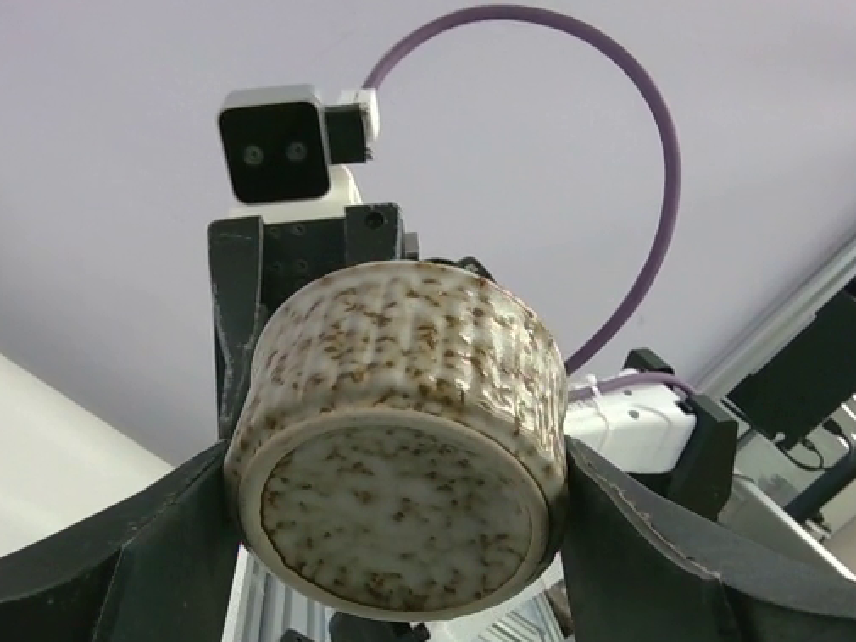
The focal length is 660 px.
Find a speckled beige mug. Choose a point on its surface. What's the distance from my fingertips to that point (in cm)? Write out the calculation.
Where the fingertips would meet: at (396, 455), depth ≈ 14.9 cm
Speckled beige mug: at (395, 461), depth ≈ 11.5 cm
Forward = object depth - fingertip depth = 11.5 - 14.9 = -3.4 cm
Right of the fingertips ≈ 0.0 cm
Down from the fingertips ≈ -0.3 cm
Total distance = √(forward² + right² + down²) = √((-3.4)² + 0.0² + (-0.3)²) = 3.4 cm
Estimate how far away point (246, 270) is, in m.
0.241
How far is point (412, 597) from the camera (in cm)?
13.2
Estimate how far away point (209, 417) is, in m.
0.775
